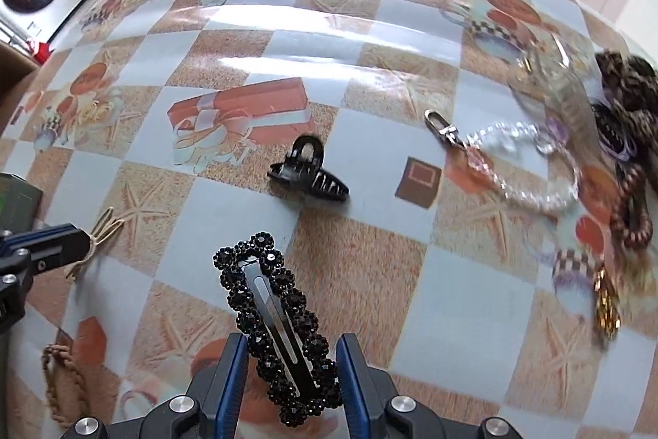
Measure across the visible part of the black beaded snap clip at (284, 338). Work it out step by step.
True span ≈ 8.0 cm
Edge pixels: (242, 241), (317, 415)
Apparent span = √((317 - 242)² + (415 - 241)²) = 189 px
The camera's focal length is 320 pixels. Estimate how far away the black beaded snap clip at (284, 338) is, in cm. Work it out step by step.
Depth = focal length · true span / apparent span = 320 · 8.0 / 189 = 13.5 cm
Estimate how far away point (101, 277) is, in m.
0.182
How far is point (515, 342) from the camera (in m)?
0.132
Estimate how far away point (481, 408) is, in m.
0.129
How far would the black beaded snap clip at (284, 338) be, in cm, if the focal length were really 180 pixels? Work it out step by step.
Depth = focal length · true span / apparent span = 180 · 8.0 / 189 = 7.6 cm
